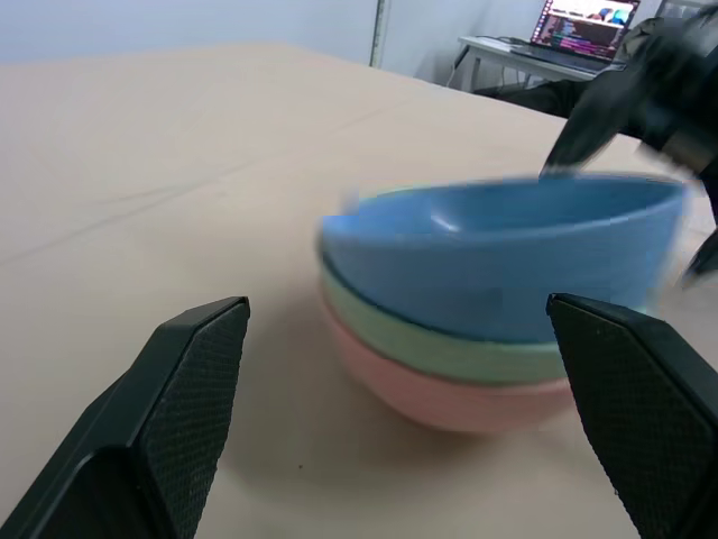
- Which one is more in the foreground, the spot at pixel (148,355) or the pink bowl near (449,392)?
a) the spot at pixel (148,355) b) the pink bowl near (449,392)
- a) the spot at pixel (148,355)
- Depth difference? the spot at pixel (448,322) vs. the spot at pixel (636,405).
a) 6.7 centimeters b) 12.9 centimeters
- a) 6.7 centimeters
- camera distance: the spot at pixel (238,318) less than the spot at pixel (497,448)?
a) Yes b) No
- a) Yes
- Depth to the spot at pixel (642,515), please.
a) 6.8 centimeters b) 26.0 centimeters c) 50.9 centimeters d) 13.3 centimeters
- a) 6.8 centimeters
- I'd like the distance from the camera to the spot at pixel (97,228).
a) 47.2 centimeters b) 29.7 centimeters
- b) 29.7 centimeters
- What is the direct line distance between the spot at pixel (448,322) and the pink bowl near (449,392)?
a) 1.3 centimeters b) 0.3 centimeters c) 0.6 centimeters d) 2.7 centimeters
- d) 2.7 centimeters
